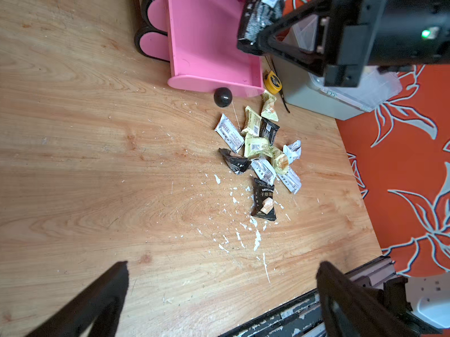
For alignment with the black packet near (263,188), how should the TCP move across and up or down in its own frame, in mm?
89 millimetres to the right, 135 millimetres down.
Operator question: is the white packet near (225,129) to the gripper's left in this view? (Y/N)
N.
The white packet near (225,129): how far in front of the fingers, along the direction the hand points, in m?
0.327 metres.
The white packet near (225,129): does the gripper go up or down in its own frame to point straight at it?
Down.
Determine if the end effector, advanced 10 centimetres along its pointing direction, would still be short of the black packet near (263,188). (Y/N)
Y.
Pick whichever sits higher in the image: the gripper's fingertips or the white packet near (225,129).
The white packet near (225,129).
